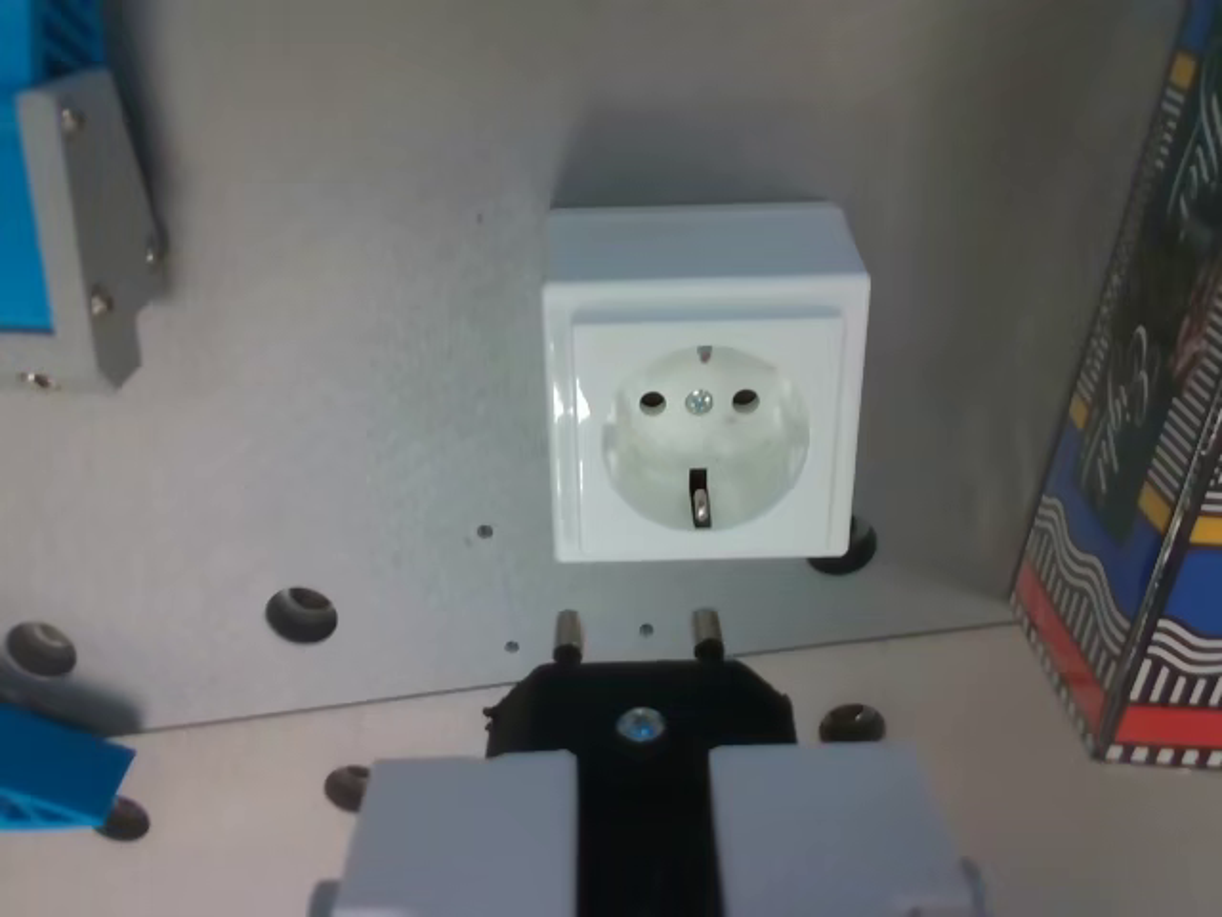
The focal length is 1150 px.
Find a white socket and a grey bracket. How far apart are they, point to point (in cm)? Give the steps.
White socket: at (707, 325), depth ≈ 21.1 cm
Grey bracket: at (100, 239), depth ≈ 22.4 cm
Gap across the image ≈ 11.8 cm
Depth gap = 22.4 - 21.1 = 1.3 cm
Distance = √(gap across the image² + depth gap²) = √(11.8² + 1.3²) = 11.9 cm
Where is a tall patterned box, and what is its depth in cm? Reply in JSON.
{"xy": [1117, 591], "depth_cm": 24.0}
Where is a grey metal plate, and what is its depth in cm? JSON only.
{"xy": [325, 421], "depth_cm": 27.6}
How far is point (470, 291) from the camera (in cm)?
26.1
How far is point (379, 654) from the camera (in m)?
0.309
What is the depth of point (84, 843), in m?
0.340
